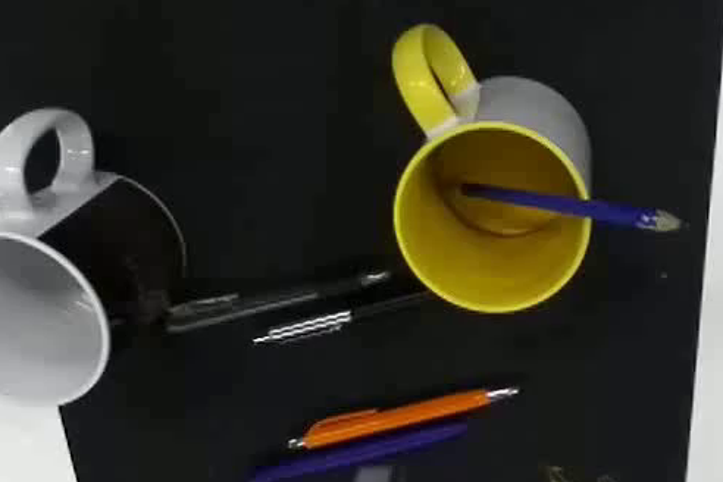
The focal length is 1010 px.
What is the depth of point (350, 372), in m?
0.564
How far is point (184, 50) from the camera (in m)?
0.492
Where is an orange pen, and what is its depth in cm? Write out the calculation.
Location: (369, 422)
Endpoints: (288, 441), (514, 388)
Apparent span = sqrt((514 - 288)^2 + (441 - 388)^2) = 232 px
Real span: about 13.8 cm
Distance = focal length * real span / apparent span = 1010 * 13.8 / 232 = 60.1 cm
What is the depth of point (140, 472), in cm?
61.3
